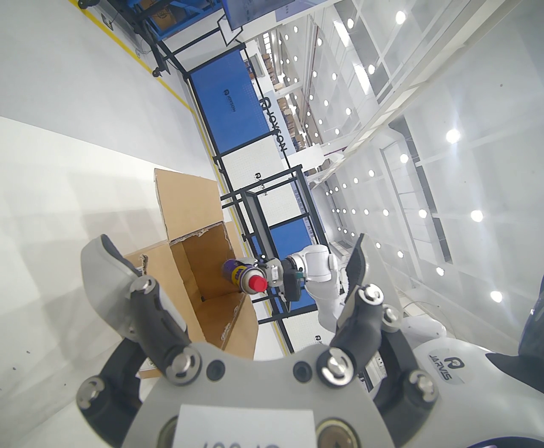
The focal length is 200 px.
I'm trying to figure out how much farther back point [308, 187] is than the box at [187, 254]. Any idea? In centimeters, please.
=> 44 centimeters
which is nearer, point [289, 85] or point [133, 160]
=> point [133, 160]
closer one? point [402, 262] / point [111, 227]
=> point [111, 227]
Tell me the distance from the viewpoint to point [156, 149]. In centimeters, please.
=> 187 centimeters
